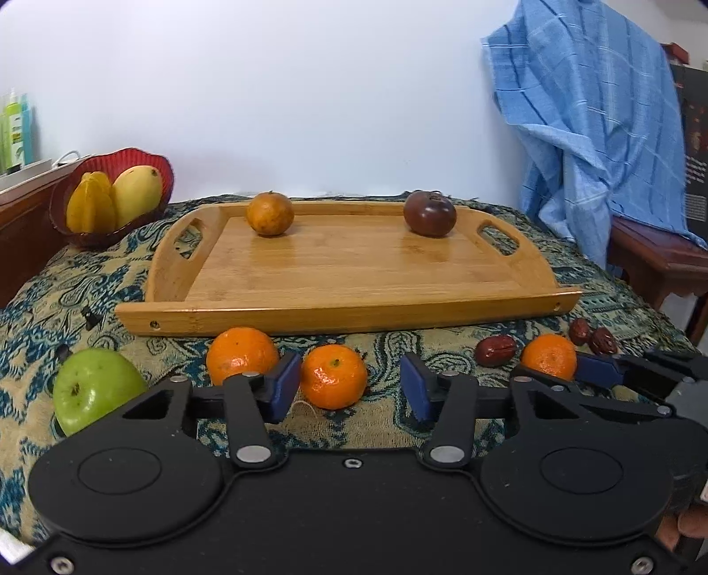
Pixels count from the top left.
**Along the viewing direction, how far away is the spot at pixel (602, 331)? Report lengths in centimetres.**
Close to 21.1 centimetres.

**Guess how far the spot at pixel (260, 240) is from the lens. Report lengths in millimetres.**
The depth is 345 millimetres.

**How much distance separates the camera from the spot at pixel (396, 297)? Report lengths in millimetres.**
Estimated at 222 millimetres.

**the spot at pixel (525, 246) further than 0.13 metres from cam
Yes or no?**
Yes.

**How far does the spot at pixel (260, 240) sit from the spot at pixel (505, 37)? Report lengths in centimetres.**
~66.9 centimetres

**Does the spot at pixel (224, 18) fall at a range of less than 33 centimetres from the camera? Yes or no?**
No.

